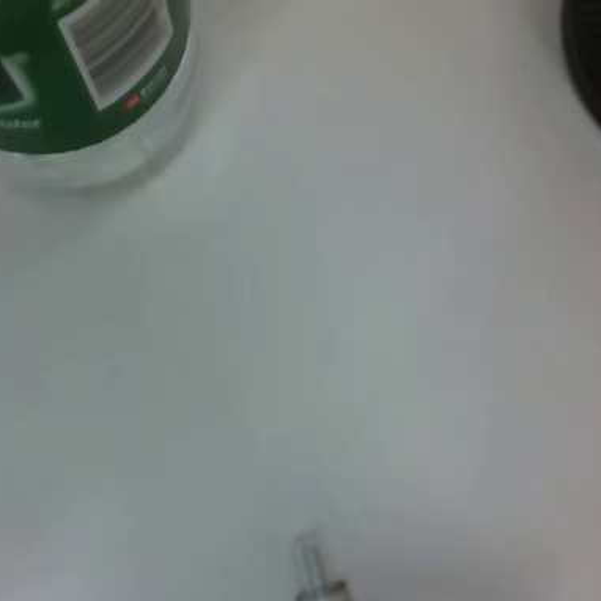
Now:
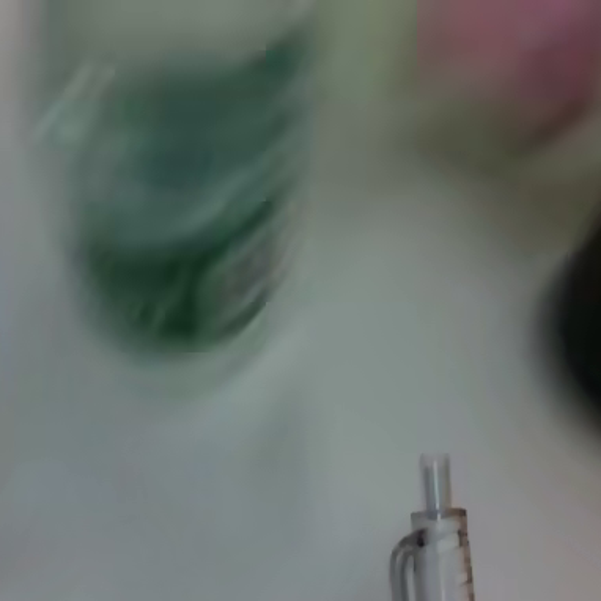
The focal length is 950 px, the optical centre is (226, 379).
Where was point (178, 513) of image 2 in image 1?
[137, 311]
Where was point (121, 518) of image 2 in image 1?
[63, 327]
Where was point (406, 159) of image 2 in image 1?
out of view
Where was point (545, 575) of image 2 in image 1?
out of view
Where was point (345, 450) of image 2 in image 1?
[349, 195]
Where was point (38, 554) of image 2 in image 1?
out of view
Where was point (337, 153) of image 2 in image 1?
out of view
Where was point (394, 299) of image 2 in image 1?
out of view
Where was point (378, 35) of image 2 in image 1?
out of view
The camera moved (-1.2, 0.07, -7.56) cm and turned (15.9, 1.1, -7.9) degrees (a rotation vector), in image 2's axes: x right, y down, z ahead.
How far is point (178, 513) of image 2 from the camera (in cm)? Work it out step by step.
Same point in image 1: (137, 311)
Lens distortion: small
Without the rotation = (137, 311) rotated by (-15.9, -1.1, 7.9) degrees = (109, 564)
Shift in x = 109 - 178 = -69 px
Pixels from centre = 109 - 226 = -117 px
Depth = (focal length × move right - pixels from centre × move ahead) / shift = (950 × (-1.2) - (-117) × (-7.56)) / (-69) = (-1140 - 884.52) / (-69) = -2024.52 / (-69) = 29.3 cm
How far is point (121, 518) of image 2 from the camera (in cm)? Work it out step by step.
Same point in image 1: (63, 327)
Lens distortion: small
Without the rotation = (63, 327) rotated by (-15.9, -1.1, 7.9) degrees = (31, 570)
Shift in x = 31 - 121 = -90 px
Pixels from centre = 31 - 226 = -195 px
Depth = (focal length × move right - pixels from centre × move ahead) / shift = (950 × (-1.2) - (-195) × (-7.56)) / (-90) = (-1140 - 1474.2) / (-90) = -2614.2 / (-90) = 29.0 cm
